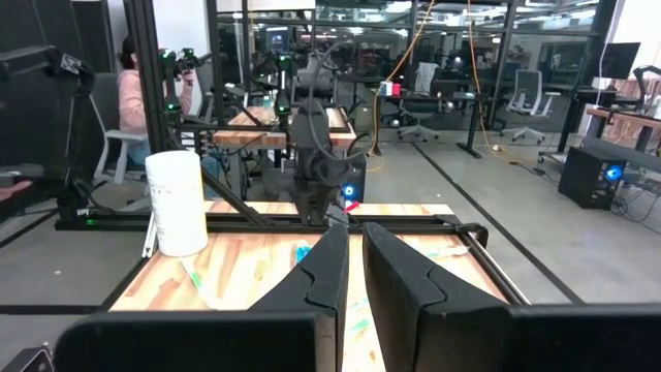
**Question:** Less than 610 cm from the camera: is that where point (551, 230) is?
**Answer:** Yes

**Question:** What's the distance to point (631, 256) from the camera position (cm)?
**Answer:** ~216.8 cm

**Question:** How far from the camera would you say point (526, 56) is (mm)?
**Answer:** ~4468 mm

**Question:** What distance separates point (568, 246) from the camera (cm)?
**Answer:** ~226.9 cm

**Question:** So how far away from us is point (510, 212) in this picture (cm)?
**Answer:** ~274.2 cm

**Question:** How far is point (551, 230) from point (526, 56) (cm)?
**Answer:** ~304.7 cm

